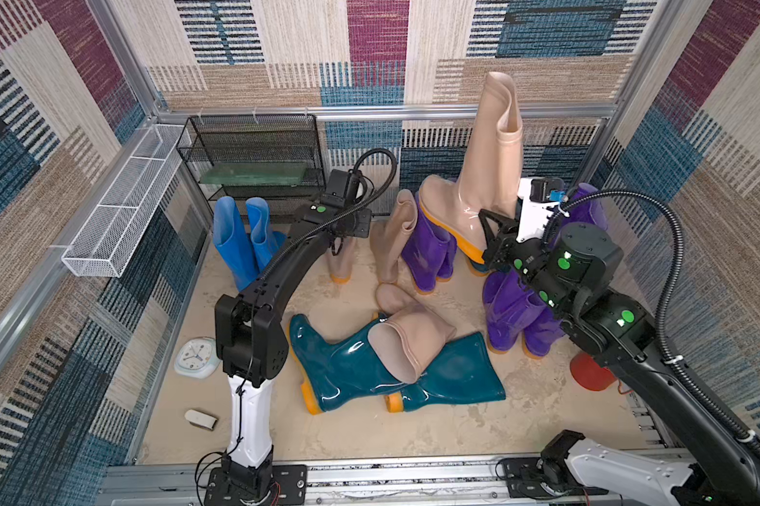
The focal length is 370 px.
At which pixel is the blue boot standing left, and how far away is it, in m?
(229, 236), 0.826 m
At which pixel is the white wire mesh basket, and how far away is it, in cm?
(103, 243), 71.9 cm
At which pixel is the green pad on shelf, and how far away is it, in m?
(218, 173), 0.997 m
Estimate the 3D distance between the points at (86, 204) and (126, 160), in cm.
14.8
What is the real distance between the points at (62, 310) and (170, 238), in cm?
38.6
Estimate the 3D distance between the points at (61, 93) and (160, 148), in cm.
25.6
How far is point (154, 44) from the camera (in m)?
0.833
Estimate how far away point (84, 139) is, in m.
0.730
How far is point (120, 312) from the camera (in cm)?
82.7
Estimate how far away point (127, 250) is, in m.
0.714
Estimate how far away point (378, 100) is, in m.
0.957
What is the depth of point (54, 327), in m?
0.655
